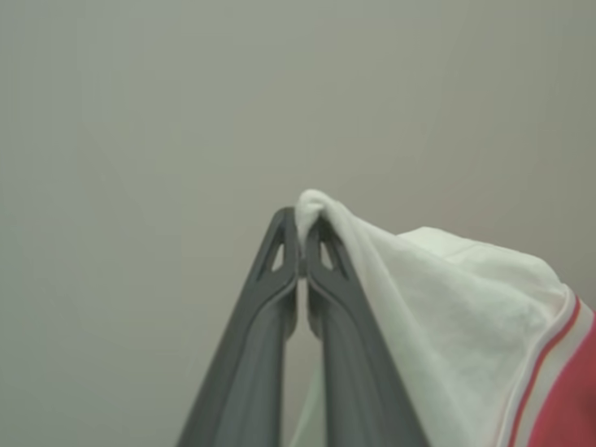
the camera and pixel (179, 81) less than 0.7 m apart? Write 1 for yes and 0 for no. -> 1
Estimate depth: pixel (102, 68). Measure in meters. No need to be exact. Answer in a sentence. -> In camera coordinates, pixel (102, 68) has a depth of 0.30 m.
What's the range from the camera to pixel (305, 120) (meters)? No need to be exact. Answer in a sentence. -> The distance between the lens and pixel (305, 120) is 0.33 m.
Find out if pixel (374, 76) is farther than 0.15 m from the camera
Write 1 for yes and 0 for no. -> 1
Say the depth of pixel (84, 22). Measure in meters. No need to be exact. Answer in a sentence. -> Pixel (84, 22) appears at a camera distance of 0.29 m.
